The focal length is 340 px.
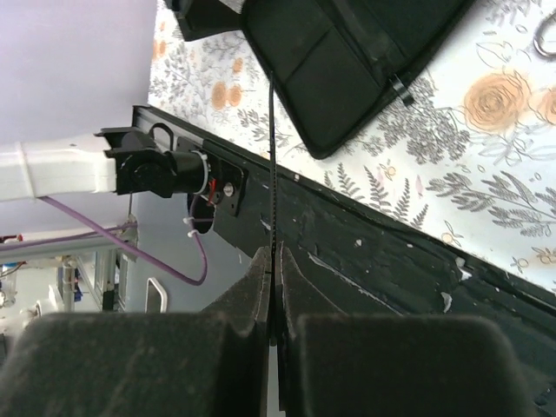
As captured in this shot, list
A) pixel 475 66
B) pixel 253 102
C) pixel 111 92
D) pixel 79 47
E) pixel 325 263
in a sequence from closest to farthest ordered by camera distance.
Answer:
pixel 475 66, pixel 325 263, pixel 253 102, pixel 79 47, pixel 111 92

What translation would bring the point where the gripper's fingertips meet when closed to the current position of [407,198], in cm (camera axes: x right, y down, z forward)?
(11.1, -3.1, 14.1)

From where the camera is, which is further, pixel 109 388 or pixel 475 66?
pixel 475 66

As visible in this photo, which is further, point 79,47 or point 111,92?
point 111,92

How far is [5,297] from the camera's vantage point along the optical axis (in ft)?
3.622

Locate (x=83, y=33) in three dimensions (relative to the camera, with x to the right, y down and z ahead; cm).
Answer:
(-34.9, -32.1, 60.6)

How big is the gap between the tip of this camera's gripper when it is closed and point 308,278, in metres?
0.240

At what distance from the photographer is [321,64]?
0.337 m

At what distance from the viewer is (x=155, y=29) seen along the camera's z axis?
633 millimetres

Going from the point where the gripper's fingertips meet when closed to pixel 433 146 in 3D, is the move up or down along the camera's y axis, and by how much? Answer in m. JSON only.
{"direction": "up", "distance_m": 0.072}

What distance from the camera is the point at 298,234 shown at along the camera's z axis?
39.3cm

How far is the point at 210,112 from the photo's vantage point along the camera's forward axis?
510 mm

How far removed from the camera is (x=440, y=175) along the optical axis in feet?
0.882

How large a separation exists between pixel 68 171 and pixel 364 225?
32.8 centimetres

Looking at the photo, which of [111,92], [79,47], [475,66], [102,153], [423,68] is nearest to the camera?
[475,66]

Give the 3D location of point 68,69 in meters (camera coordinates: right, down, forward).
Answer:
(-0.382, -0.259, 0.613)

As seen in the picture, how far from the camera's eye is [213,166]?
0.502m

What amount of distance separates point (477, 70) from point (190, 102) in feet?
1.401

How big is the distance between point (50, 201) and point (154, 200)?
28.0 cm

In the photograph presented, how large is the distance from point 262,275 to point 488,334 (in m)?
0.078

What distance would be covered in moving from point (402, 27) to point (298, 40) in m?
0.120

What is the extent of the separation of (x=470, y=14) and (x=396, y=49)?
0.055 meters

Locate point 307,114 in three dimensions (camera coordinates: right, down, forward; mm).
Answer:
(30, -102, 356)

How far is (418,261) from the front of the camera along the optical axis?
0.290 m

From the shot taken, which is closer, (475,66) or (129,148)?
(475,66)

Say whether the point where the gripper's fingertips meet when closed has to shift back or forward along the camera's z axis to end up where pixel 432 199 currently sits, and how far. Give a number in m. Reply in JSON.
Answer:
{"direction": "forward", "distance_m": 0.125}

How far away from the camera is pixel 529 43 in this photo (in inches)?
8.69
